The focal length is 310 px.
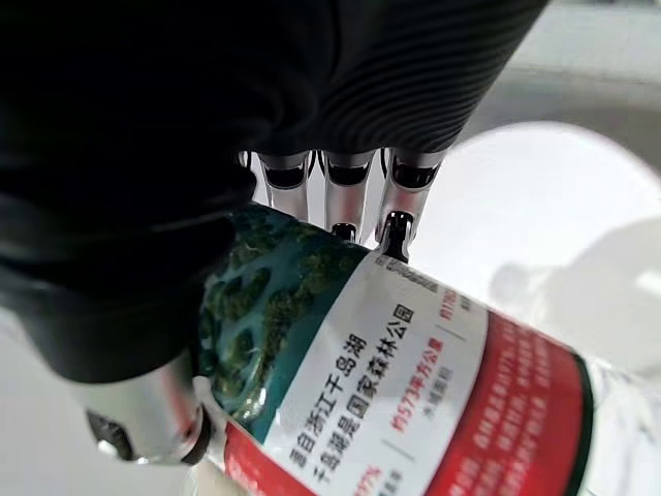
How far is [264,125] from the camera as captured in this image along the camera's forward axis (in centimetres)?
5.1

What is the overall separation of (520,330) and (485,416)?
28mm

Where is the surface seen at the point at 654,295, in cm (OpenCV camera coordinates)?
(19.0, 1.9, 17.3)

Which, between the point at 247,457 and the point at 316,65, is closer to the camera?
the point at 316,65

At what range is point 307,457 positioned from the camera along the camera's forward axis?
0.220ft

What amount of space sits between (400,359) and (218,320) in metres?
0.047

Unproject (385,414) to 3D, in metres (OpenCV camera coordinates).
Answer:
(0.014, 0.033, 0.068)

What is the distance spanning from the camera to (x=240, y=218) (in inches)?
3.82

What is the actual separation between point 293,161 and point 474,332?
0.272 feet

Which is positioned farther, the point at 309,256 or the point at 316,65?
the point at 309,256

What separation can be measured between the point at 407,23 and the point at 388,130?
28 millimetres

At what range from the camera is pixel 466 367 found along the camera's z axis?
0.071m

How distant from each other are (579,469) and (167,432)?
0.286 feet

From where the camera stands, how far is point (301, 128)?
0.061 metres

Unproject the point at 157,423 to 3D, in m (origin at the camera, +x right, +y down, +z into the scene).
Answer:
(-0.035, 0.034, 0.067)

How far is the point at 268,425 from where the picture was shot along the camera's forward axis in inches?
2.79

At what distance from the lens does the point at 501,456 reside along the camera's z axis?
0.064 meters

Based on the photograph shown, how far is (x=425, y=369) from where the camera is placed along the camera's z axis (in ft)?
0.232

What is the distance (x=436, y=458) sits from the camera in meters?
0.064

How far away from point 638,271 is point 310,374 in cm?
21.8
